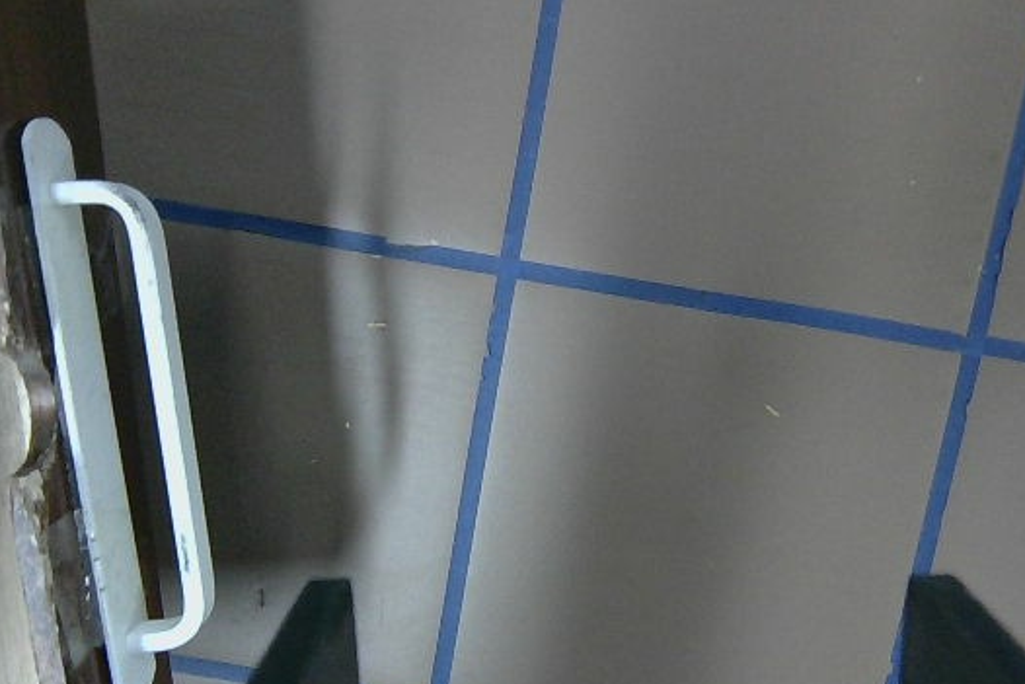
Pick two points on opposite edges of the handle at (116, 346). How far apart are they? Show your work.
True size ≈ 16.3 cm
Edges: (92, 182), (161, 649)
Size in the image = √((161 - 92)² + (649 - 182)²) = 472 px
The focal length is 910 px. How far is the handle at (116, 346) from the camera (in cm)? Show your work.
Distance from the camera = focal length × true size / size in the image = 910 × 16.3 / 472 = 31.4 cm
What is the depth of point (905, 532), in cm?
46.8
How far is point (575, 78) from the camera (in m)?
0.44
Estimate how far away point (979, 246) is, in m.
0.45
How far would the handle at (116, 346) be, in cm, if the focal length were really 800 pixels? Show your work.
Distance from the camera = focal length × true size / size in the image = 800 × 16.3 / 472 = 27.6 cm
